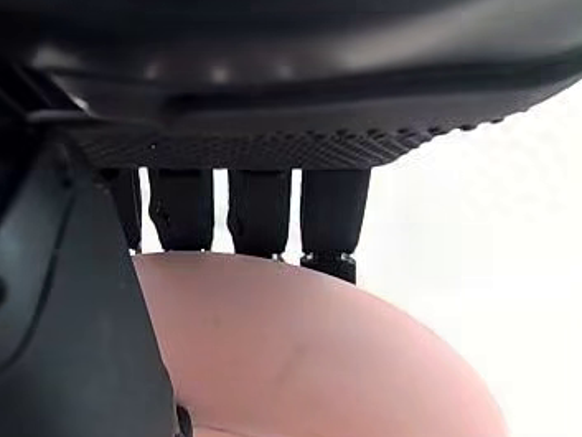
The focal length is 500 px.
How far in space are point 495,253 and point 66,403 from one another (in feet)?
1.449

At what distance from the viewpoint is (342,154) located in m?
0.076

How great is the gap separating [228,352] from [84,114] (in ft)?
0.179

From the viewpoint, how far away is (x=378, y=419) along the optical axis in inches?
3.76

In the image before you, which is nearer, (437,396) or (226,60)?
(226,60)

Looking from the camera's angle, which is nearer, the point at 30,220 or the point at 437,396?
the point at 30,220

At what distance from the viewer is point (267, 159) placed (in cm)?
7.5

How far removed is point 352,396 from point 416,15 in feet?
0.231

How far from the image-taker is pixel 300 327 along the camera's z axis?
0.093 metres

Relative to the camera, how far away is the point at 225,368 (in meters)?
0.090

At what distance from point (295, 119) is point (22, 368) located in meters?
0.037

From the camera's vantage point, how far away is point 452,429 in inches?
3.92

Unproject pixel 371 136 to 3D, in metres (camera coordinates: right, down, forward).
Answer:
(0.011, -0.011, 0.069)

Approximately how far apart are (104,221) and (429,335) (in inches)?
2.78

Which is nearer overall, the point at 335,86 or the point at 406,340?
the point at 335,86

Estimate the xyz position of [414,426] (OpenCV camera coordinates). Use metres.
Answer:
(0.023, 0.039, 0.096)

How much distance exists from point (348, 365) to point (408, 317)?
1.6 cm

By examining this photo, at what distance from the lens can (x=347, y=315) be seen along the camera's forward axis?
9.5cm

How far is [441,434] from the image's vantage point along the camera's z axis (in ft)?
0.323

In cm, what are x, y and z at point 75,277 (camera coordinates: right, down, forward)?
(-2.1, 0.6, 4.7)

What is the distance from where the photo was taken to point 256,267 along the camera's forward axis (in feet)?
0.316
